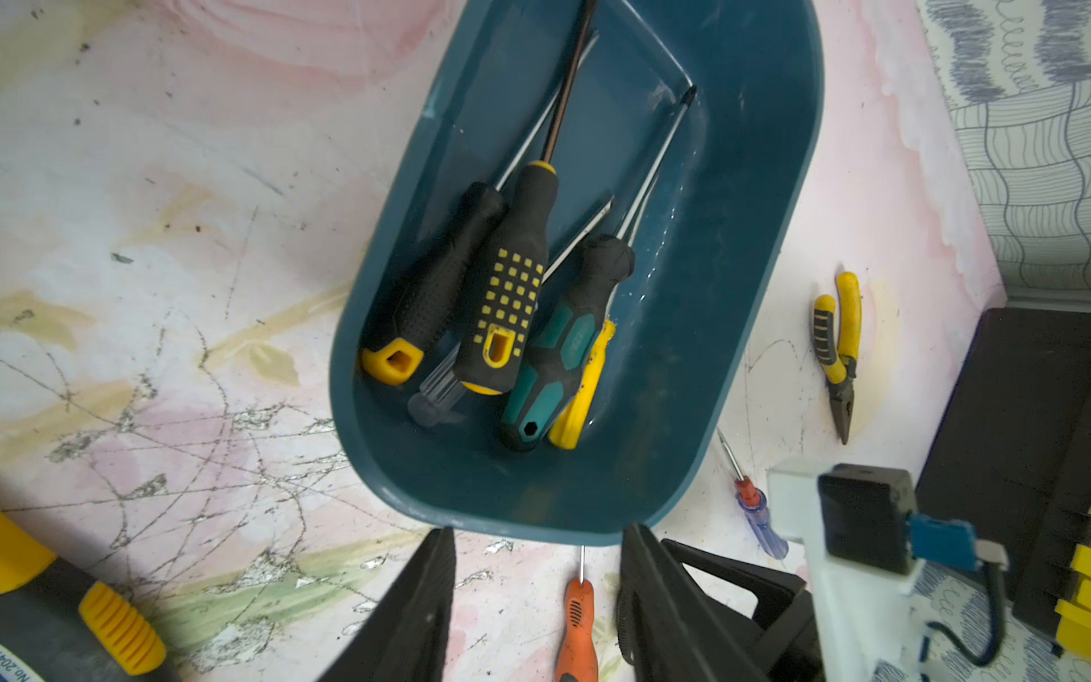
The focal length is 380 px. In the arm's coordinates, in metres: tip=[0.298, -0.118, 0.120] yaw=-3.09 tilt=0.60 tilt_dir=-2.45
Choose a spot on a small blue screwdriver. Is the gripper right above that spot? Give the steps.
Small blue screwdriver: pixel (752, 498)
Going straight down, the gripper lands at: (443, 430)
Error right in the image ≈ 0.240 m
Error up in the image ≈ -0.098 m
Image right, in the arm's axes = (cos(yaw), sin(yaw)) = (cos(-3.09), sin(-3.09)) = (-0.999, -0.052)
Image up, in the arm's axes = (-sin(yaw), cos(yaw)) = (0.052, -0.999)
Move = error right × image right + error up × image up = 0.240 × (-0.999, -0.052) + (-0.098) × (0.052, -0.999) = (-0.245, 0.085) m
New position = tip + move = (0.298, -0.118) + (-0.245, 0.085) = (0.053, -0.033) m
Distance to move = √((-0.245)² + 0.085²) = 0.259 m
Lined up (within 0.02 m)? 0.259 ≥ 0.02, so no
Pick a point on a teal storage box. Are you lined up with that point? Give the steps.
Teal storage box: pixel (445, 472)
Going straight down, the gripper lands at: (443, 430)
Error right in the image ≈ -0.007 m
Error up in the image ≈ -0.006 m
Image right, in the arm's axes = (cos(yaw), sin(yaw)) = (cos(-3.09), sin(-3.09)) = (-0.999, -0.052)
Image up, in the arm's axes = (-sin(yaw), cos(yaw)) = (0.052, -0.999)
Move = error right × image right + error up × image up = -0.007 × (-0.999, -0.052) + (-0.006) × (0.052, -0.999) = (0.007, 0.006) m
New position = tip + move = (0.298, -0.118) + (0.007, 0.006) = (0.305, -0.112) m
Distance to move = √(0.007² + 0.006²) = 0.009 m
Lined up (within 0.02 m)? 0.009 < 0.02, so yes
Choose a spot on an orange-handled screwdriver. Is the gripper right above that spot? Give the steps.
Orange-handled screwdriver: pixel (581, 647)
Going straight down, the gripper lands at: (443, 430)
Error right in the image ≈ 0.080 m
Error up in the image ≈ -0.144 m
Image right, in the arm's axes = (cos(yaw), sin(yaw)) = (cos(-3.09), sin(-3.09)) = (-0.999, -0.052)
Image up, in the arm's axes = (-sin(yaw), cos(yaw)) = (0.052, -0.999)
Move = error right × image right + error up × image up = 0.080 × (-0.999, -0.052) + (-0.144) × (0.052, -0.999) = (-0.087, 0.140) m
New position = tip + move = (0.298, -0.118) + (-0.087, 0.140) = (0.211, 0.022) m
Distance to move = √((-0.087)² + 0.140²) = 0.165 m
Lined up (within 0.02 m)? 0.165 ≥ 0.02, so no
